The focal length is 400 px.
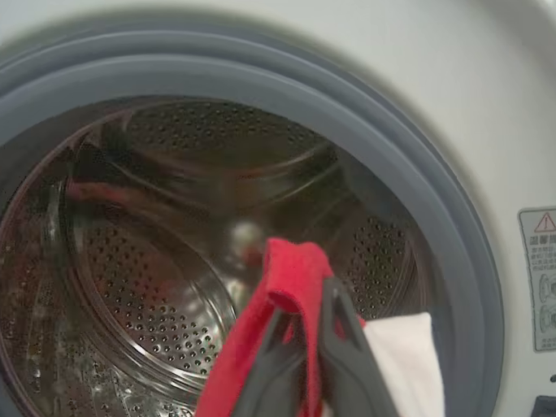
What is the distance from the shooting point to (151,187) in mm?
539

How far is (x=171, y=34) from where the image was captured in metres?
0.185

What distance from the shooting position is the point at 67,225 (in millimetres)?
560

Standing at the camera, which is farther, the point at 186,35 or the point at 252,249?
the point at 252,249

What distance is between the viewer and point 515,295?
20.7cm

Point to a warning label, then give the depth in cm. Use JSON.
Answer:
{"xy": [549, 280], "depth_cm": 20.4}

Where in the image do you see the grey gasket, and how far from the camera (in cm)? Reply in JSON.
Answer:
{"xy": [445, 210], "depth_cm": 19.8}

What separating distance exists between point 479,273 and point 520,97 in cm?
9.1

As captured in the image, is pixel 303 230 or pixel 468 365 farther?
pixel 303 230

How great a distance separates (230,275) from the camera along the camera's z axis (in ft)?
1.819

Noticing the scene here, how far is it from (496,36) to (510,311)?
143mm

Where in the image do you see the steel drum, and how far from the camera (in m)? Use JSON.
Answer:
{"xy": [152, 267], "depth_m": 0.574}

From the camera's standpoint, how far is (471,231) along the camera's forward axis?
20.0cm

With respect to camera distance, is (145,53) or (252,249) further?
(252,249)

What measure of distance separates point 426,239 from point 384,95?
0.076m

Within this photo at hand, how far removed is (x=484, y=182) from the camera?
0.649 feet

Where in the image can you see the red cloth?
[289, 275]

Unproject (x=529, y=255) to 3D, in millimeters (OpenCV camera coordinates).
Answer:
(135, 25, 203)

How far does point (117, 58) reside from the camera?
0.190 m

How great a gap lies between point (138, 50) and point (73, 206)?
42.7 centimetres

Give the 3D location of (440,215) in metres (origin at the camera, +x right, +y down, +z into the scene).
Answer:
(0.083, 0.004, 0.199)
